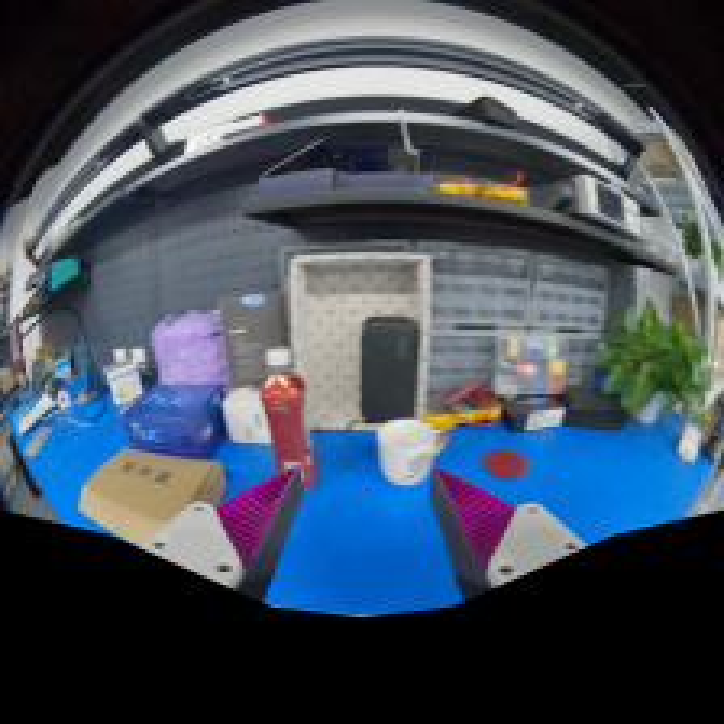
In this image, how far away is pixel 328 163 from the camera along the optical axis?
528mm

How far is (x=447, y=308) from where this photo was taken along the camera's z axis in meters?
0.59

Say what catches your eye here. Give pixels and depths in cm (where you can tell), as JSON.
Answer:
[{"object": "green plant", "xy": [657, 350]}, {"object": "blue table", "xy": [357, 551], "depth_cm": 29.6}, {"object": "cardboard box", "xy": [150, 492], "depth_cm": 28.8}, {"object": "purple bag", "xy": [192, 347], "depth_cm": 55.7}, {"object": "red bottle", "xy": [289, 418], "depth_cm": 36.6}, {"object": "white cup", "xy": [408, 450]}]

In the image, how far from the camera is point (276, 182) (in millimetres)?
444

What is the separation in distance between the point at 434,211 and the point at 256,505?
55.0 cm

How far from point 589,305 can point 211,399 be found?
3.090 ft

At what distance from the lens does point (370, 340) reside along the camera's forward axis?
0.52 meters

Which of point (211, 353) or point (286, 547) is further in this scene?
point (211, 353)

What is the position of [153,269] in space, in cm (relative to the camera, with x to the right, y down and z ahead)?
(-74.2, -31.9, 74.7)

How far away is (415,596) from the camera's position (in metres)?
0.22

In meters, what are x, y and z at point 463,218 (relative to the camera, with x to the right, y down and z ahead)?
(0.221, -0.315, 0.541)

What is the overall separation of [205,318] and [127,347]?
66.1 cm

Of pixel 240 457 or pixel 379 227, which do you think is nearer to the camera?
pixel 240 457

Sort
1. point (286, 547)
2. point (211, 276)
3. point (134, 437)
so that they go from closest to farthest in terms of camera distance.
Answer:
point (286, 547), point (134, 437), point (211, 276)

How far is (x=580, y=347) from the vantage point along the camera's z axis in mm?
592

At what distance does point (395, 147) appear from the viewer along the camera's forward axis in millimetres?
490

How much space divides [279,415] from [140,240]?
3.102ft

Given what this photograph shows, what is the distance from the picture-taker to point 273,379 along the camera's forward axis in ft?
1.17
